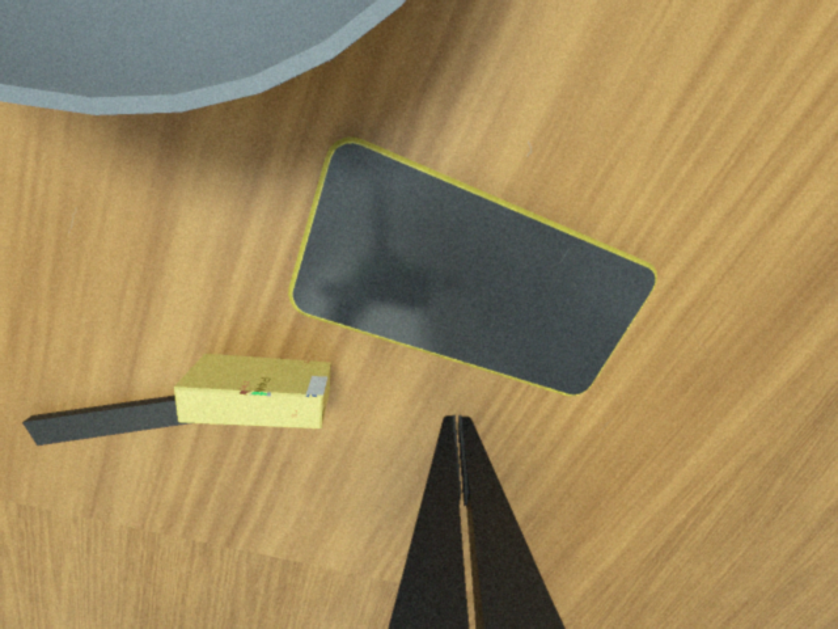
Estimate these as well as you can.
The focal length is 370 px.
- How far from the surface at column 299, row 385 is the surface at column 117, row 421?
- 90 mm
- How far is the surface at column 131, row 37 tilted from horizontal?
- 47 degrees
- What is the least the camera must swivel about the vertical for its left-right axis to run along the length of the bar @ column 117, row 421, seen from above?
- 6 degrees
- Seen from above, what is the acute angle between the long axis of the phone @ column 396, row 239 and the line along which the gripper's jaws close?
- 21 degrees
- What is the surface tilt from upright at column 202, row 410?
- 90 degrees
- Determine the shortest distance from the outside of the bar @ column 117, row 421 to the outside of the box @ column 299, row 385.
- 6 mm
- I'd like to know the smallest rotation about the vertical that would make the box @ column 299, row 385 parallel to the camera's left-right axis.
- 8 degrees
